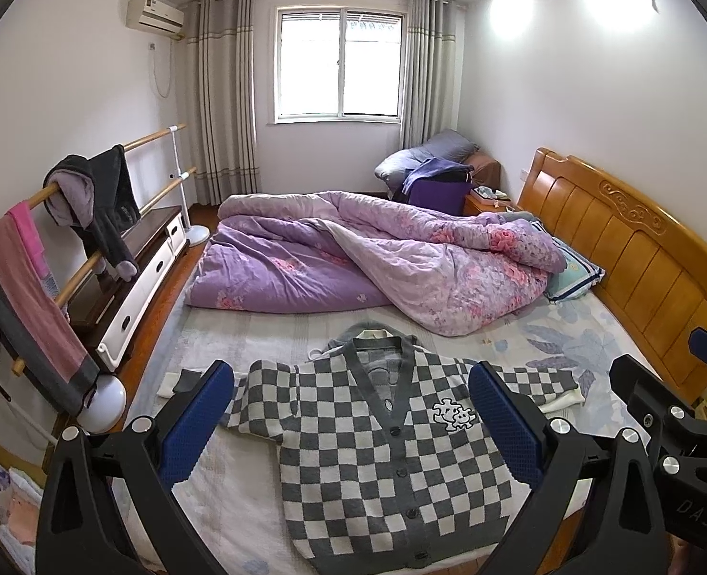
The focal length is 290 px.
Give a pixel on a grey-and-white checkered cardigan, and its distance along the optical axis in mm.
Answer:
(380, 456), 660 mm

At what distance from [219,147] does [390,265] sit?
9.264 ft

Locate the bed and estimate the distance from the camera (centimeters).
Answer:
(237,490), 55.3 centimeters

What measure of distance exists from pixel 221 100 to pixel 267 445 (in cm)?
326.6

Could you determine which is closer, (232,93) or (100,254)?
(100,254)

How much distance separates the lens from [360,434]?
70.8cm

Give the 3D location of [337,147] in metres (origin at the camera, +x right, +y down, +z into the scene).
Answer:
(-0.190, -1.626, 3.143)

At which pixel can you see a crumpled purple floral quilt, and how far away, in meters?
[374,256], 1.114 meters

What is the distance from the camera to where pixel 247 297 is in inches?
40.91

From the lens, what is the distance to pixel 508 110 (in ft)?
6.810

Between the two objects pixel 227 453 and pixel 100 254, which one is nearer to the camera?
pixel 227 453

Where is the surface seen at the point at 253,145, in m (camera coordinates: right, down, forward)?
(-1.111, -1.588, 2.876)

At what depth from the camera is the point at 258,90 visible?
260.5cm

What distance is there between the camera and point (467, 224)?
129.5 centimetres

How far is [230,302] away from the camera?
103.7 cm

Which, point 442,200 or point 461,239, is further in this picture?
point 442,200

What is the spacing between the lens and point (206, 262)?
1145 mm

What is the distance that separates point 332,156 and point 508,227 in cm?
255.0

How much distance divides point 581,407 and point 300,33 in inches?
155.57

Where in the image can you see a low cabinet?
(136, 279)

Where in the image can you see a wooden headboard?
(637, 260)

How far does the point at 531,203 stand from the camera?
71.30 inches
